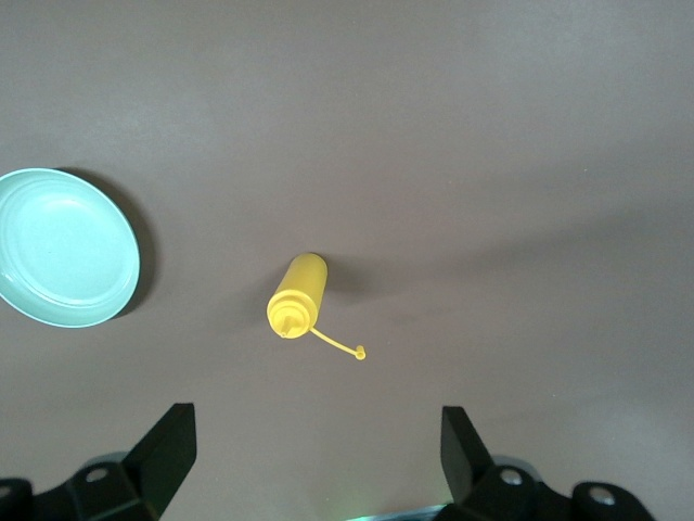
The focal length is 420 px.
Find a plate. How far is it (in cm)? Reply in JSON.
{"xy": [68, 244], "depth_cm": 51.9}
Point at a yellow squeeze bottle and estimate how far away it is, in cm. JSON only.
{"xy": [295, 303], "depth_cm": 39.4}
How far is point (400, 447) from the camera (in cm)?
60.7
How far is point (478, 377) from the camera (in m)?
0.57
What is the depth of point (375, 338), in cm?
55.5
